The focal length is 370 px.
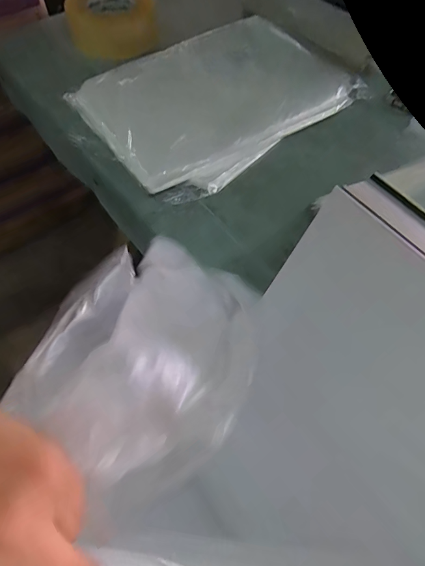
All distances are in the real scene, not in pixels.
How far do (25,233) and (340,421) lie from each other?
4.405 ft

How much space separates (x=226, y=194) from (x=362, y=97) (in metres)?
0.289

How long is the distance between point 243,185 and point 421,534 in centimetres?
36.6

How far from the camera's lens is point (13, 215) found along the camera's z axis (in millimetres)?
1234

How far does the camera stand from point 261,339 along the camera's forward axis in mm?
273

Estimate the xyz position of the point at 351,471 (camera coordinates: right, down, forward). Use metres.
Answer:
(0.099, 0.135, 0.262)

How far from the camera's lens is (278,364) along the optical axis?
0.277m

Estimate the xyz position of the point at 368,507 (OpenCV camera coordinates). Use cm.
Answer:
(10.6, 15.4, 25.0)

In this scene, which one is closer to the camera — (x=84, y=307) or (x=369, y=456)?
(x=84, y=307)

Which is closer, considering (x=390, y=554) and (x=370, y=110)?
(x=390, y=554)

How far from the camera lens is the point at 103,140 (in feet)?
1.516

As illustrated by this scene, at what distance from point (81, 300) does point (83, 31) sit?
2.078ft

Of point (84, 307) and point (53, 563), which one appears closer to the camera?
point (53, 563)

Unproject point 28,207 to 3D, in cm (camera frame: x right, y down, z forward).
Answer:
(-61.3, -25.2, 122.7)

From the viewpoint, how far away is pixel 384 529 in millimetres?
241

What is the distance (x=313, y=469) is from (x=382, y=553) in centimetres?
6.1

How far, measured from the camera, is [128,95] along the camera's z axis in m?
0.505

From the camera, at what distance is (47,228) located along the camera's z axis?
4.496 ft

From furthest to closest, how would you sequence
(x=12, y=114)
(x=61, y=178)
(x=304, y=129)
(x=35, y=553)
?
(x=61, y=178), (x=12, y=114), (x=304, y=129), (x=35, y=553)

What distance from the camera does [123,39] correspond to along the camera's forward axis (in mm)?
587

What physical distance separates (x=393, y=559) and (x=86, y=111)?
56.7 centimetres

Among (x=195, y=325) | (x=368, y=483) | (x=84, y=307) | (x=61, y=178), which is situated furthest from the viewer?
(x=61, y=178)

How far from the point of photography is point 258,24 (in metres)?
0.604
